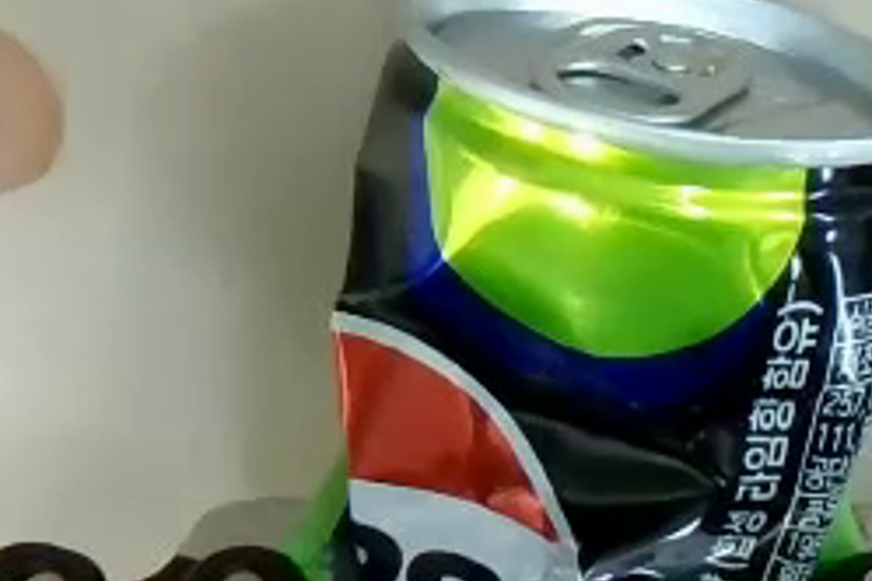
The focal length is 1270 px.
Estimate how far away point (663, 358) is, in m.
0.102
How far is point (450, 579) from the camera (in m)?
0.112
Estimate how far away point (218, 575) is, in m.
0.111
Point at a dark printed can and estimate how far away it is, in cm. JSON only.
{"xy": [642, 197], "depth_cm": 10.0}
